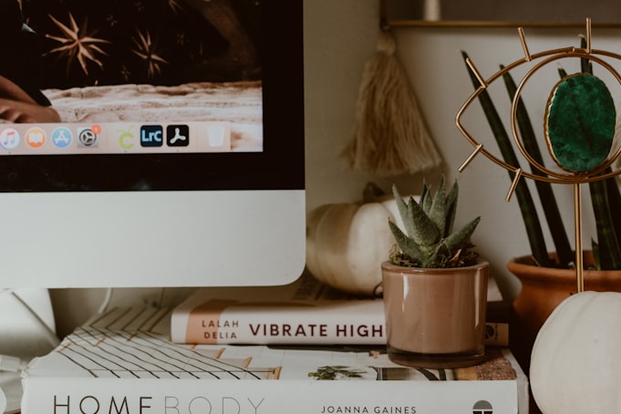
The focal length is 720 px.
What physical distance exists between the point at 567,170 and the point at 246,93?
288 millimetres

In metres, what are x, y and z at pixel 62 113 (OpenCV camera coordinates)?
(-0.22, -0.08, 0.63)

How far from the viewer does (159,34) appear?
2.08ft

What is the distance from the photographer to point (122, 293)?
2.86 feet

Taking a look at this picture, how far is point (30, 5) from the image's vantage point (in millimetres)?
627

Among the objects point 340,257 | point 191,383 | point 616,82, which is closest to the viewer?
point 191,383

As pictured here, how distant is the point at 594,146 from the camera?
2.03 feet

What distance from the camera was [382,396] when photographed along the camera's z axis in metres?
0.56

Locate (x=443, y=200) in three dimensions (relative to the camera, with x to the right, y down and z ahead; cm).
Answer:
(11, -1, 60)

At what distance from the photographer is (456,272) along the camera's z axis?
1.90 feet

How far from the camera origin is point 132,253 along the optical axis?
62 centimetres

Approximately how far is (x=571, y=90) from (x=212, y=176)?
0.31 meters

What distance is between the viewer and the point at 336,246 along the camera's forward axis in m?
0.72

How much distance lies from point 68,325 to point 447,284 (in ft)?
1.70

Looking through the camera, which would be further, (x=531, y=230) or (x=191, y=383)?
(x=531, y=230)

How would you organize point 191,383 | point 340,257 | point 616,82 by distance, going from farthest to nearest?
point 616,82, point 340,257, point 191,383

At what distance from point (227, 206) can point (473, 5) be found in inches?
16.0

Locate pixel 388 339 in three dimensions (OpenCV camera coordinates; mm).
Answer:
(66, 114, 620)

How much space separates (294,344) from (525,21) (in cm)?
46

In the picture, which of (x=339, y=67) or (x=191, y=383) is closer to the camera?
(x=191, y=383)

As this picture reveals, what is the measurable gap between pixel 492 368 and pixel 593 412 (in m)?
0.09

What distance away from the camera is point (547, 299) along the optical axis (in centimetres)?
68

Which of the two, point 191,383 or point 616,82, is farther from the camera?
point 616,82
